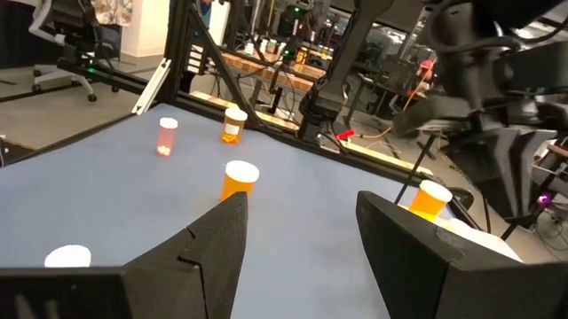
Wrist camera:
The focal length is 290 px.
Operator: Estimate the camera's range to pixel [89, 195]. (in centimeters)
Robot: About 34.9 centimeters
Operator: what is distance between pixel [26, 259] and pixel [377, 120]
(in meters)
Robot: About 4.124 meters
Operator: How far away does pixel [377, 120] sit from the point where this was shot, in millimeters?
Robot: About 4029 millimeters
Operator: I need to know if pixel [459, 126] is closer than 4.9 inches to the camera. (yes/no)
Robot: No
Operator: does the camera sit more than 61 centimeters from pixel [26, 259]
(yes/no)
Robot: No
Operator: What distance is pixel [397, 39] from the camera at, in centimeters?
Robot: About 351.7 centimeters
